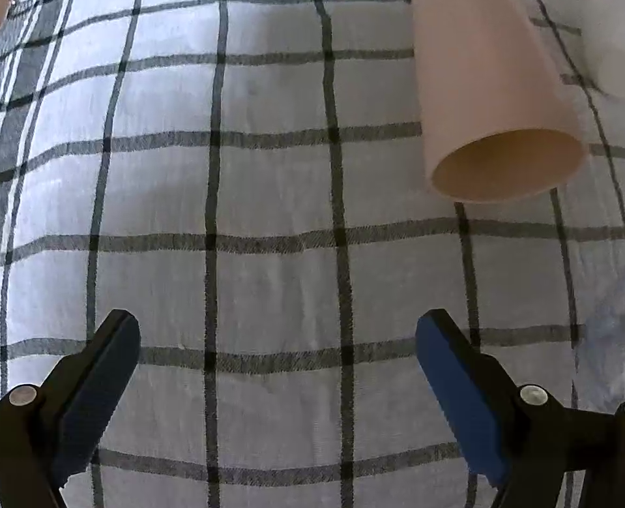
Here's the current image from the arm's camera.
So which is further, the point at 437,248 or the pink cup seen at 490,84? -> The point at 437,248
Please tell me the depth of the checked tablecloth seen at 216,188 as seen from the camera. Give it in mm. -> 187 mm
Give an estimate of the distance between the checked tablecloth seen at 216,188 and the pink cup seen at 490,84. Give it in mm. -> 131 mm
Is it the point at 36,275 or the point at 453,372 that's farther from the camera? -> The point at 36,275
